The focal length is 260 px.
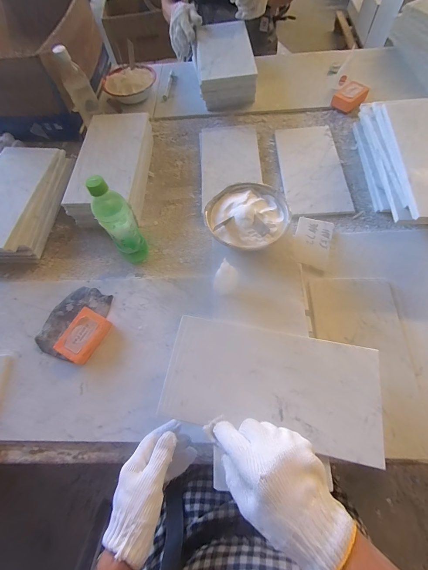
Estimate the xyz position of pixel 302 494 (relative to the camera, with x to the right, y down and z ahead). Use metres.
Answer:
(0.083, 0.198, 0.241)

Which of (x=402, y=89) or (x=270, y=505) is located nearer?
(x=270, y=505)

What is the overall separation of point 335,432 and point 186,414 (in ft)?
0.671

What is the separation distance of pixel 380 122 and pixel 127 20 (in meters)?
1.598

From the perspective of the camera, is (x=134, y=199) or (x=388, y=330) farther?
(x=134, y=199)

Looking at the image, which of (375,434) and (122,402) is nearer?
(375,434)

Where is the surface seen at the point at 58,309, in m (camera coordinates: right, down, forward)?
(-0.313, 0.050, 0.514)

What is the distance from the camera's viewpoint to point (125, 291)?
1.781ft

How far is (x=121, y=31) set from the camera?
140.7 cm

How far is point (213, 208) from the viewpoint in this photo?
476mm

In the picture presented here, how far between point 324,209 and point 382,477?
3.781 ft

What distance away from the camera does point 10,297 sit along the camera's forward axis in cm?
55.2

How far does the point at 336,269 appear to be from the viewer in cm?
52.3

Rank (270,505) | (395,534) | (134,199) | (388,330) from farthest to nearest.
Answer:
1. (395,534)
2. (134,199)
3. (388,330)
4. (270,505)

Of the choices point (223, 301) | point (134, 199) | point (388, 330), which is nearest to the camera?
point (223, 301)

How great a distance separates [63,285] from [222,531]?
0.537 metres

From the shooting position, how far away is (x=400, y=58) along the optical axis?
77.7cm

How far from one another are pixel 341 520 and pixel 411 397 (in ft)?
0.938

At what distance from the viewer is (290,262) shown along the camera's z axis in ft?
1.490

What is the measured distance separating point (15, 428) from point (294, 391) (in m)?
0.479

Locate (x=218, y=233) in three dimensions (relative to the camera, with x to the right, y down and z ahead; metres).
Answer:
(0.007, -0.090, 0.444)

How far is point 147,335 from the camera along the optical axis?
498 millimetres

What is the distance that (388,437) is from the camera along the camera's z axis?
40.1cm
